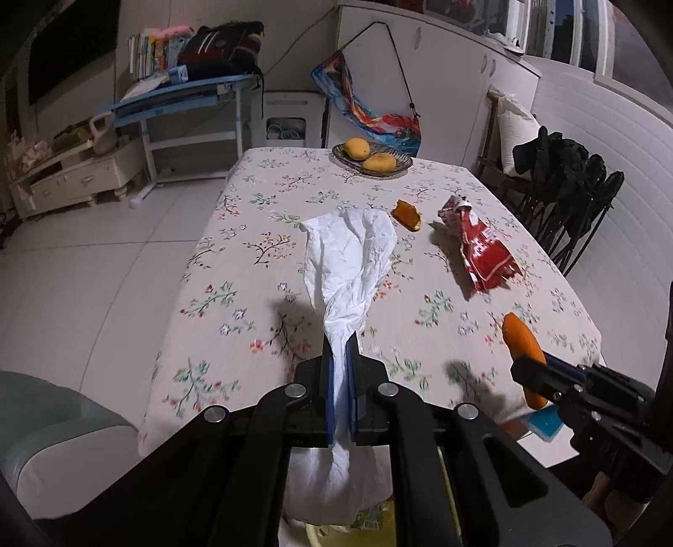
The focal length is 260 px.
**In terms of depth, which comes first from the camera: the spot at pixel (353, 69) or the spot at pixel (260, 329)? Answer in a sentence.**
That would be the spot at pixel (260, 329).

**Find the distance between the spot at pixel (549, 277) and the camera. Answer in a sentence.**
It's 27.5 centimeters away.

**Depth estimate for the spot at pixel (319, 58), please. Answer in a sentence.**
The spot at pixel (319, 58) sits about 102.2 centimeters away.

